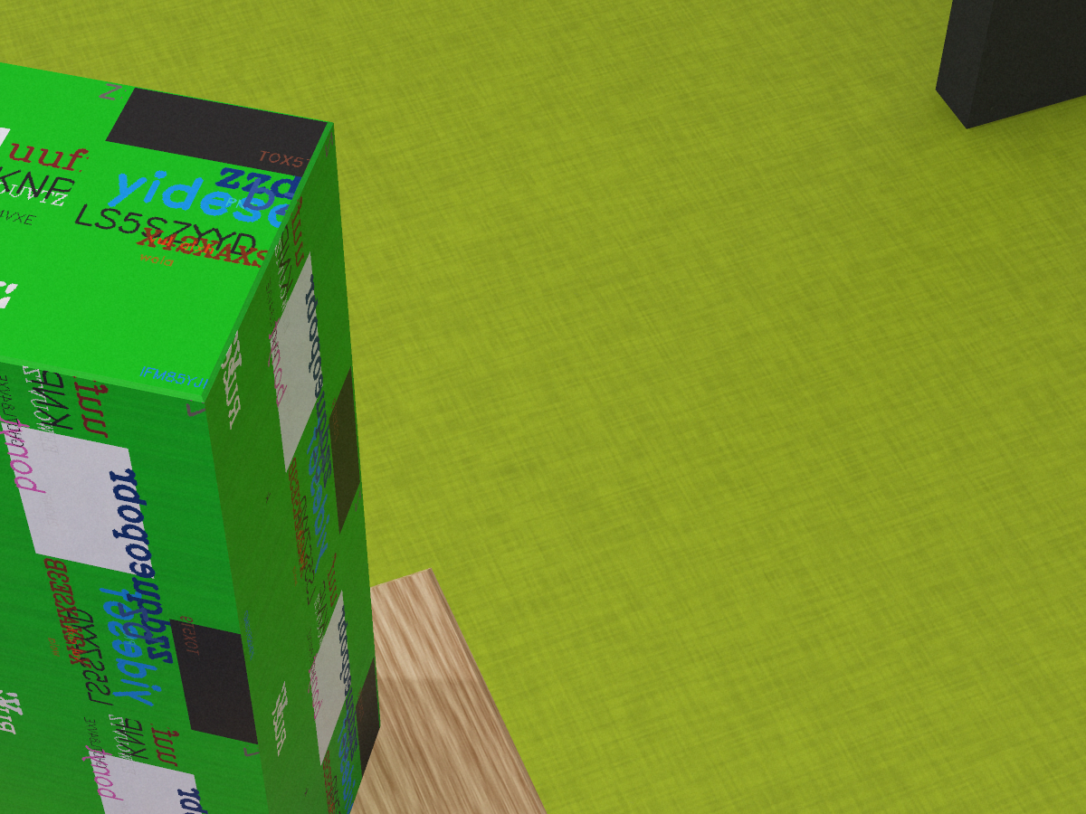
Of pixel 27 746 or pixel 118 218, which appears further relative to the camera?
pixel 27 746

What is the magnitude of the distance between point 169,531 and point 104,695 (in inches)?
2.58

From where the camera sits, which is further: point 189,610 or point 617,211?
point 617,211

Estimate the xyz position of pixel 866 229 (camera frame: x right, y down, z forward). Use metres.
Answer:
(0.276, -0.152, 1.897)

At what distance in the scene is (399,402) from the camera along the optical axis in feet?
5.785

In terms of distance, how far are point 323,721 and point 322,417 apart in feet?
0.292

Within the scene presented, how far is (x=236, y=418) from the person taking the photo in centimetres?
39.1

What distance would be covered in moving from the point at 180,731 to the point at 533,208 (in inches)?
58.04

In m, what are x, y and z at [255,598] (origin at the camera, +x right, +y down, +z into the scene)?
(-0.055, 0.037, 0.427)

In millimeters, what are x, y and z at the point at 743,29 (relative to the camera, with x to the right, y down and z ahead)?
(186, -351, 2066)

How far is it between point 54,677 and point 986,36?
156.6 cm

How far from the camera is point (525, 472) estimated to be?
5.639 feet

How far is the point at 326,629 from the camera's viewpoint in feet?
1.611

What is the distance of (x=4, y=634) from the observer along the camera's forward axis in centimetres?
44.3

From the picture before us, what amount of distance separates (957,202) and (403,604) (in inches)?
55.04

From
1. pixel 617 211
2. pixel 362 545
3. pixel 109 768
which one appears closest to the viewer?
pixel 109 768

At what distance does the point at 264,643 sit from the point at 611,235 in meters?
1.465

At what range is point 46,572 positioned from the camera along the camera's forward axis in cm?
42.2

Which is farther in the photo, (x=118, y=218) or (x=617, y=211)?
(x=617, y=211)

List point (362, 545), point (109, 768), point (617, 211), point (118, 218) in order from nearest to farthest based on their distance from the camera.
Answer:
point (118, 218), point (109, 768), point (362, 545), point (617, 211)

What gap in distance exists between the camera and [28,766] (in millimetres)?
482

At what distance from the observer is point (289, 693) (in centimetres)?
46.9

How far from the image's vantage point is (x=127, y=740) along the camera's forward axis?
463mm
